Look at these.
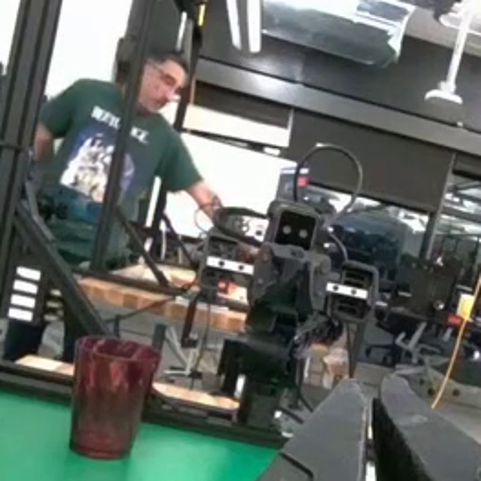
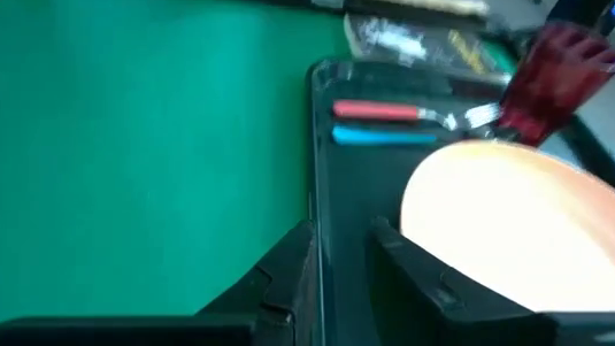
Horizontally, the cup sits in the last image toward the right.
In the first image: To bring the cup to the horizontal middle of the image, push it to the right.
